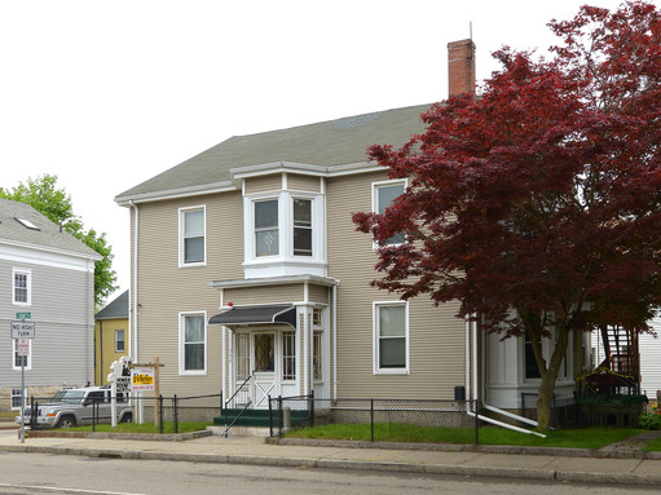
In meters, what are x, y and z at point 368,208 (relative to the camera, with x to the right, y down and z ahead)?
(1.02, -1.06, 23.03)

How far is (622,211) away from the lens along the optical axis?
629 inches

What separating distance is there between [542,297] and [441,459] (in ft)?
12.8

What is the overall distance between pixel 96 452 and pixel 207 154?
1268cm

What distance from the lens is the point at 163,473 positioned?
1606 cm

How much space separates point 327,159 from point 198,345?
21.9 ft

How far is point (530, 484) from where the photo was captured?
564 inches

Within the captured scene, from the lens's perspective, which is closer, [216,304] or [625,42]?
[625,42]

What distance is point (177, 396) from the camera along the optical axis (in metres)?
25.2

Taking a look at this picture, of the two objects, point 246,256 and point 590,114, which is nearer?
point 590,114

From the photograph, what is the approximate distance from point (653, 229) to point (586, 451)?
4.65m

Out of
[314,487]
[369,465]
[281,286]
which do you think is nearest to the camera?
[314,487]

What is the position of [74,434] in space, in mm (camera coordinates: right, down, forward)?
(-6746, 4939, 22371)

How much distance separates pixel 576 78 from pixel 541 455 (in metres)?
7.82

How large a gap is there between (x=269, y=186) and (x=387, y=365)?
230 inches

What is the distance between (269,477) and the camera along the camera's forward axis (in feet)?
50.6

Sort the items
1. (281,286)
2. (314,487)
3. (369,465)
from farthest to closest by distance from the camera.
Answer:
(281,286) > (369,465) > (314,487)

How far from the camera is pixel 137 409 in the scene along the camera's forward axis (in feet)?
82.4

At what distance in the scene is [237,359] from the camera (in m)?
23.5

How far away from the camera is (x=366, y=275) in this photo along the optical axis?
2305 cm

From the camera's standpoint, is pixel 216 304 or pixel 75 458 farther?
pixel 216 304

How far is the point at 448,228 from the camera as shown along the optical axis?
17091mm

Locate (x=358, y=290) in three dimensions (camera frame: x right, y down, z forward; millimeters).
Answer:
(779, 1167, 23146)
